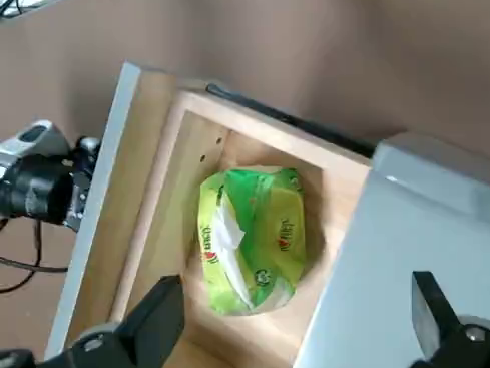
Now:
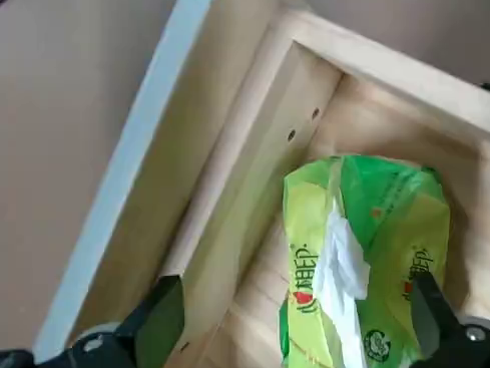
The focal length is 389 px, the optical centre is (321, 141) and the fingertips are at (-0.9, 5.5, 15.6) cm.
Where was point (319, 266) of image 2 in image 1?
[212, 236]
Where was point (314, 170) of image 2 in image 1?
[212, 181]
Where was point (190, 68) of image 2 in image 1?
[125, 139]
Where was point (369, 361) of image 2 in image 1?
[256, 286]
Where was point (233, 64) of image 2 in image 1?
[153, 125]
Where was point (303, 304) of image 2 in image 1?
[210, 258]
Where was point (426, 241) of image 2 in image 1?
[287, 214]
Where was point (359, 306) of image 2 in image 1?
[247, 256]
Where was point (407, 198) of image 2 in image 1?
[266, 191]
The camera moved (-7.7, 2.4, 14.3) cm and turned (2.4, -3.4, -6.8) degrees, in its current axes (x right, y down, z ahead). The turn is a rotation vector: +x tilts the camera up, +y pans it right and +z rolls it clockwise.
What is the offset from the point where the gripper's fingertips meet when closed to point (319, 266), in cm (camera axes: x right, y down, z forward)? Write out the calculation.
In image 1: (212, 236)
Lens distortion: small
Without the rotation = (212, 236) rotated by (-2.4, 3.4, 6.8) degrees = (224, 240)
Parallax in x = 224 - 319 = -95 px
Pixels from centre = 224 - 321 = -97 px
Depth = (focal length · move right - pixels from centre · move ahead) / parallax = (389 · (-7.7) - (-97) · 14.3) / (-95) = (-2995.3 - (-1387.1)) / (-95) = -1608.2 / (-95) = 16.9 cm
Right of the camera = (x - centre x) · depth / focal length = (319 - 321) · 16.9 / 389 = -0.1 cm
Down from the camera = (y - centre y) · depth / focal length = (266 - 141) · 16.9 / 389 = 5.4 cm
Offset = (right, down, depth) - fingertips = (-0.1, 5.4, 16.9) - (-0.9, 5.5, 15.6) = (0.8, -0.1, 1.3) cm
If I closed now, would that point be between the fingertips? maybe
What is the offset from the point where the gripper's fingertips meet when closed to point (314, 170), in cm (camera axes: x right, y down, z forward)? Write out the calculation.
In image 1: (212, 181)
Lens distortion: small
Without the rotation = (212, 181) rotated by (-2.4, 3.4, 6.8) degrees = (231, 185)
Parallax in x = 231 - 314 = -83 px
Pixels from centre = 231 - 321 = -90 px
Depth = (focal length · move right - pixels from centre · move ahead) / parallax = (389 · (-7.7) - (-90) · 14.3) / (-83) = (-2995.3 - (-1287)) / (-83) = -1708.3 / (-83) = 20.6 cm
Right of the camera = (x - centre x) · depth / focal length = (314 - 321) · 20.6 / 389 = -0.4 cm
Down from the camera = (y - centre y) · depth / focal length = (170 - 141) · 20.6 / 389 = 1.5 cm
Offset = (right, down, depth) - fingertips = (-0.4, 1.5, 20.6) - (-0.9, 5.5, 15.6) = (0.5, -4.0, 5.0) cm
If I closed now, would that point be between the fingertips? no
